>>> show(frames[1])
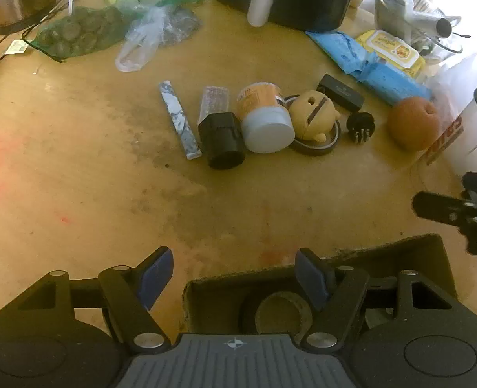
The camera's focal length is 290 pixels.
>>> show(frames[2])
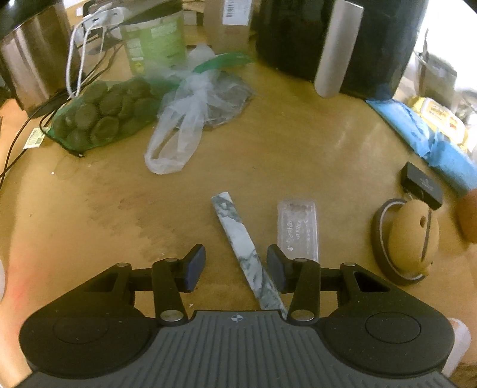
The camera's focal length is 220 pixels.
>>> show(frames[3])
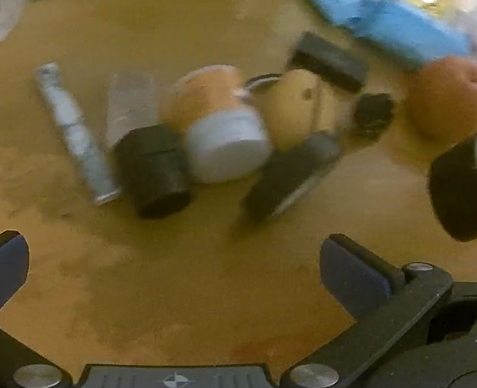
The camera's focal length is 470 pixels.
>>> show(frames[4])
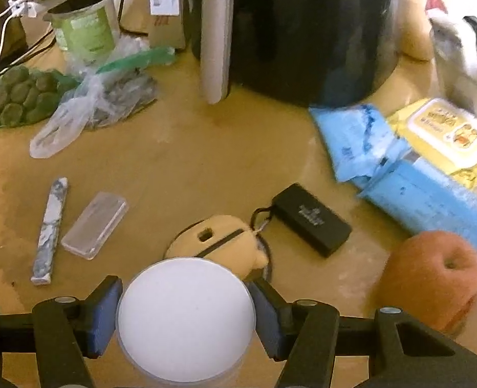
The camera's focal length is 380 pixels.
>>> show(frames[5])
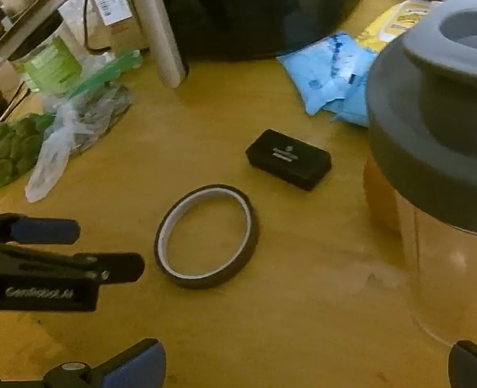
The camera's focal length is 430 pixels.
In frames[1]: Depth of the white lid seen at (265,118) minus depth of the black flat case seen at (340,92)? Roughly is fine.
-9 centimetres
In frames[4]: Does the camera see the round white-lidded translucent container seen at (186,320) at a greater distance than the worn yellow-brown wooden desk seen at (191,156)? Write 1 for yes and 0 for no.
0
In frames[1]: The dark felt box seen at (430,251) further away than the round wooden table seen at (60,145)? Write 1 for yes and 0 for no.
0
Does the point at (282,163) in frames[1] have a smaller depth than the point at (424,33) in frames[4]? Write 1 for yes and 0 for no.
1
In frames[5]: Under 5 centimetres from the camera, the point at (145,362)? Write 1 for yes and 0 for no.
0
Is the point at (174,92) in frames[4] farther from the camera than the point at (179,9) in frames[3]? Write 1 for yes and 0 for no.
1
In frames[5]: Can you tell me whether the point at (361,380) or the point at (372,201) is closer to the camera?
the point at (361,380)
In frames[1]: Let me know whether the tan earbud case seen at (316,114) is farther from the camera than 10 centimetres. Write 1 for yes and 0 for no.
1
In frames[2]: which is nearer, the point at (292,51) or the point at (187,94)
the point at (187,94)
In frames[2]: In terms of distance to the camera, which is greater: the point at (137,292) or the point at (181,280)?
the point at (137,292)
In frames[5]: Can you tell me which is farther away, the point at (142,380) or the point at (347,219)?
the point at (347,219)
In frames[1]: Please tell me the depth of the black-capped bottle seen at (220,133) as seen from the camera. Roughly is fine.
29 centimetres
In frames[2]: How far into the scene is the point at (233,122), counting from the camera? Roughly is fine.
25 centimetres
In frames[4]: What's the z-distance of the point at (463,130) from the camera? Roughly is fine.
35 centimetres
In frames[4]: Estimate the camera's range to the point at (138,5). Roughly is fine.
68 centimetres
